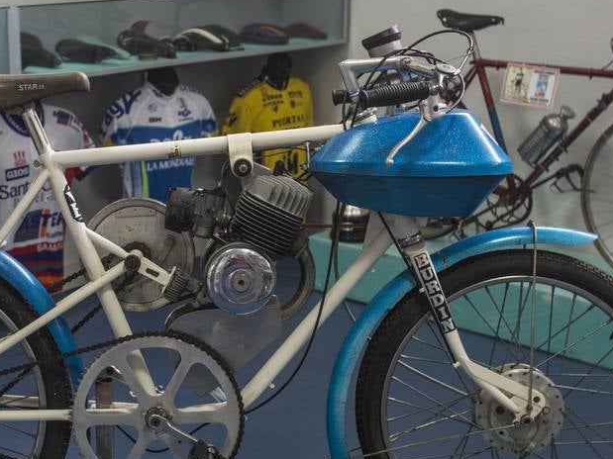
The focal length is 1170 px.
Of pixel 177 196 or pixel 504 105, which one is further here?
pixel 504 105

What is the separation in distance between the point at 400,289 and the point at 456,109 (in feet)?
1.19

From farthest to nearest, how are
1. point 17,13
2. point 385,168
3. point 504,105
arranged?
point 504,105 → point 17,13 → point 385,168

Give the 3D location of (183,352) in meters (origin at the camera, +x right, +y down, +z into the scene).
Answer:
(-0.24, 0.24, 2.24)

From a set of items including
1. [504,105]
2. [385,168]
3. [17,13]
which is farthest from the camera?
[504,105]

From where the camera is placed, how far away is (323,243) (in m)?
4.98

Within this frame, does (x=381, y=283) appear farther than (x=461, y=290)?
Yes

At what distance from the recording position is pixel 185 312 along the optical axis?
2.30 meters

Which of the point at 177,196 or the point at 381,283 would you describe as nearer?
the point at 177,196

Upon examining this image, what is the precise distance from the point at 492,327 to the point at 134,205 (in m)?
2.20

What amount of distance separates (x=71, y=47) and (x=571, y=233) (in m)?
2.45

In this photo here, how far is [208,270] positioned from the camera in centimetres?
224

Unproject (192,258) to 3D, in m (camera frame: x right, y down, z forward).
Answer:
(-0.23, 0.06, 2.32)

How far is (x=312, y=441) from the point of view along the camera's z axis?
11.8 feet

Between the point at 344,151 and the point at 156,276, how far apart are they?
1.47 feet

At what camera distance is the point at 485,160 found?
214 centimetres

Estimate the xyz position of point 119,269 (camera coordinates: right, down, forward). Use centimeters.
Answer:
(-37, 8, 227)

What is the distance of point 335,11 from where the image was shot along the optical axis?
5238 mm

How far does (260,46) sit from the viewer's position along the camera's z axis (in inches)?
192

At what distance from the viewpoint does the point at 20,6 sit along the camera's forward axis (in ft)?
13.2

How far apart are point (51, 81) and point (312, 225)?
60cm

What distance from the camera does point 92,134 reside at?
476cm

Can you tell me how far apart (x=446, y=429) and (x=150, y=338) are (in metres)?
1.61
